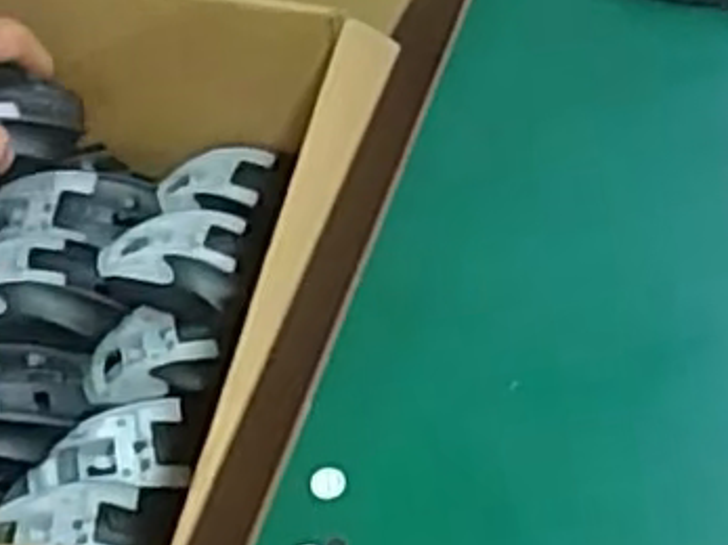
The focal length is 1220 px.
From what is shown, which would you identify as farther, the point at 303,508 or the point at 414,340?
the point at 414,340

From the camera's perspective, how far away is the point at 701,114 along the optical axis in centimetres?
48.1

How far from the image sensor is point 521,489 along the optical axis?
38.0 cm

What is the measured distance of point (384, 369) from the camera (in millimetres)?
411

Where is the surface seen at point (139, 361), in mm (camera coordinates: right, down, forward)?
(-128, 50, 717)

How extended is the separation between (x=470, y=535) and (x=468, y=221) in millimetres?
128

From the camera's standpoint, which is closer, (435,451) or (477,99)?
(435,451)

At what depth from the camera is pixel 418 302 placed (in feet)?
1.412

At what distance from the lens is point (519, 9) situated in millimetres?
536

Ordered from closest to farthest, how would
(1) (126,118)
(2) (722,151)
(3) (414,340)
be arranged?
1. (3) (414,340)
2. (2) (722,151)
3. (1) (126,118)

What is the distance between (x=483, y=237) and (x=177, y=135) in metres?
0.401

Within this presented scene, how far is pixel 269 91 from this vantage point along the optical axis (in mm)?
767

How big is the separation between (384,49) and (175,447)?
0.833 ft

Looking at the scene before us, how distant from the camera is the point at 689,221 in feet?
1.471

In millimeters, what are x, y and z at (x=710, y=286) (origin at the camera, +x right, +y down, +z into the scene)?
(124, 5, 429)

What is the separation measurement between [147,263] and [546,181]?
0.321 m

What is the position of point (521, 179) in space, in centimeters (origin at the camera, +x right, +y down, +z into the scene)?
(6.1, -3.6, 46.5)

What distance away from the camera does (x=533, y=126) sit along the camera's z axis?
48.6 centimetres

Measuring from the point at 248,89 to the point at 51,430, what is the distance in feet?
0.797

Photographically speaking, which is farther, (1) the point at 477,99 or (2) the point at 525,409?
(1) the point at 477,99

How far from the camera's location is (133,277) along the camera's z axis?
71.7 cm

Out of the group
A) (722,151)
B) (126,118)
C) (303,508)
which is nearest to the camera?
(303,508)
